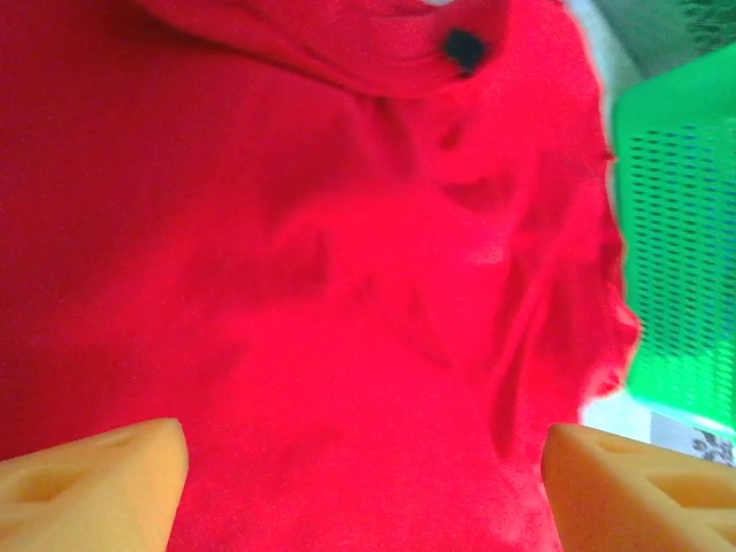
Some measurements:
- Estimate the camera's range to the small dark tag at pixel (x=462, y=47). Measure in cm.
- approximately 18.1 cm
- Tell which is farther away: the point at (x=452, y=306) or the point at (x=117, y=305).
- the point at (x=452, y=306)
- how about the point at (x=243, y=186), is it farther than 20 cm from the camera
- nope
- Depth estimate for the point at (x=416, y=459), please. Measure in cm.
- approximately 19.2 cm
- Please give distance of the point at (x=243, y=186) from the small dark tag at pixel (x=462, y=47). Measure in cm.
- approximately 11.4 cm
